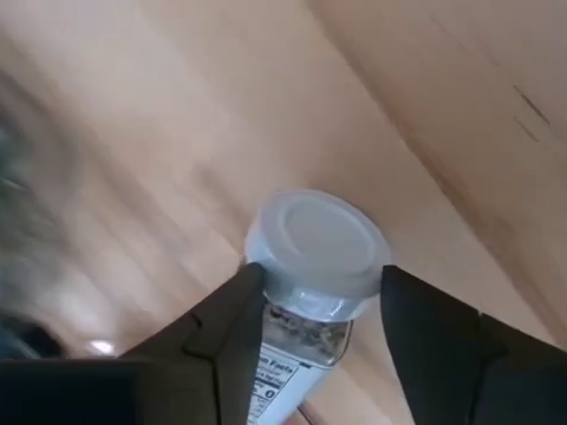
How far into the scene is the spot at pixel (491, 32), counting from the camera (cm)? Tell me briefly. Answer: The range from the camera to the spot at pixel (491, 32) is 8.7 cm.
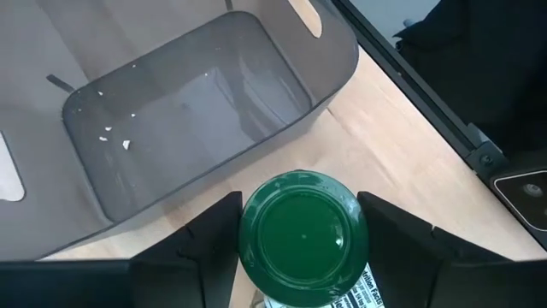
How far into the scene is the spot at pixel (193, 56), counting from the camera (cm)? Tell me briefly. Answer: The range from the camera to the spot at pixel (193, 56) is 21.9 cm.
